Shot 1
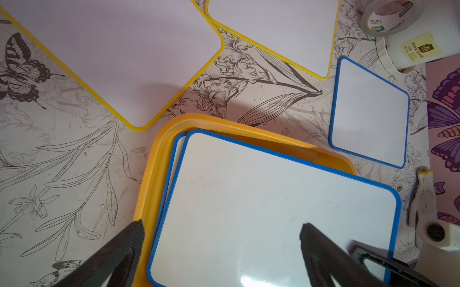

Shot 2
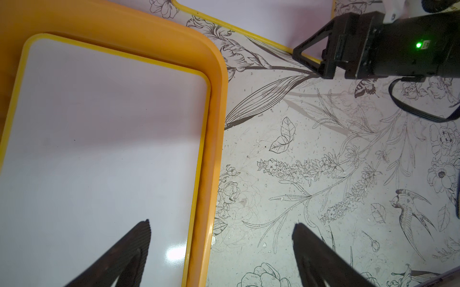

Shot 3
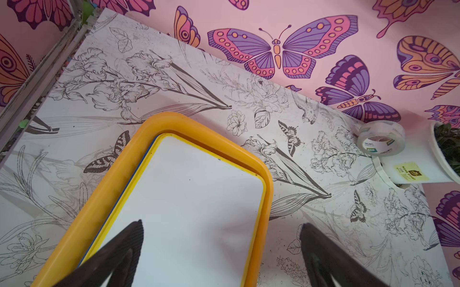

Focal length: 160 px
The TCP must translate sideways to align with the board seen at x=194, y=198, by 4.6 cm to the left.
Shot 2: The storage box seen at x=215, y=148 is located 10.1 cm from the end effector's fingertips.
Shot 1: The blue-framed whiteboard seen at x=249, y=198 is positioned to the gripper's right.
